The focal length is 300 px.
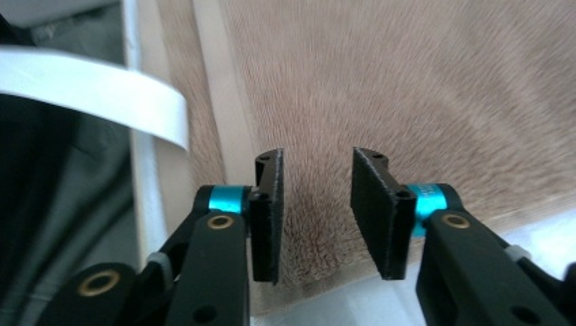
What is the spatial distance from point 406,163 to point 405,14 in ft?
0.358

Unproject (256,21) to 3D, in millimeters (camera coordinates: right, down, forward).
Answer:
(-23, -102, 212)

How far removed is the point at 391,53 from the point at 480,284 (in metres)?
0.173

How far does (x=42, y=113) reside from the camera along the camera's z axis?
0.239 m

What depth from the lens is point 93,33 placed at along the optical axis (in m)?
0.327

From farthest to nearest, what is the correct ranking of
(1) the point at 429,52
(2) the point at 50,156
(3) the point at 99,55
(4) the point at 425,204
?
1. (3) the point at 99,55
2. (2) the point at 50,156
3. (1) the point at 429,52
4. (4) the point at 425,204

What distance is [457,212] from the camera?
2.79 inches

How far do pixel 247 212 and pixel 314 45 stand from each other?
0.517 ft

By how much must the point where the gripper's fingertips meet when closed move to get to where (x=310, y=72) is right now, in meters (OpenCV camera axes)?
(0.006, -0.065, 0.081)

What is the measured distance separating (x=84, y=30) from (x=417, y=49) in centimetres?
35.1

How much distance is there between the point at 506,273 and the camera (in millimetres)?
52

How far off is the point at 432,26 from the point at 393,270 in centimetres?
18.3

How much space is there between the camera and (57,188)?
0.231 meters

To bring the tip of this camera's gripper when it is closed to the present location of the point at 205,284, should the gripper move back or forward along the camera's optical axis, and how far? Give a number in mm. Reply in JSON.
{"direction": "back", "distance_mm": 61}

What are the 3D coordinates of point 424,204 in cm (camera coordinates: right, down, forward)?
(3.5, 1.1, 7.5)

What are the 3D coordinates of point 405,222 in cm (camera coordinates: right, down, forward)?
(2.9, 1.4, 7.2)

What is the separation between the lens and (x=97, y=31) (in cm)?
32.7

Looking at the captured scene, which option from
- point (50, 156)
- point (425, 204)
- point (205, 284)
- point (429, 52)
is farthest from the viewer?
point (50, 156)

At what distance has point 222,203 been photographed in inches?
3.07

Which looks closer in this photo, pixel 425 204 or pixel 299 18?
pixel 425 204

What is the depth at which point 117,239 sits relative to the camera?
8.67 inches

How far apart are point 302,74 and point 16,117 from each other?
217 mm

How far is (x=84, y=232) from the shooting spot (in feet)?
0.729

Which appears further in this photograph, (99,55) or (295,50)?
(99,55)

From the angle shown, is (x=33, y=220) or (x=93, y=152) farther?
(x=93, y=152)

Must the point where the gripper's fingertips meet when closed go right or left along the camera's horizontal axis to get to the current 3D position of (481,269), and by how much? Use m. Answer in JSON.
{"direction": "right", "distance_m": 0.026}

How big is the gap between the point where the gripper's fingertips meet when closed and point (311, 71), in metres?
0.105
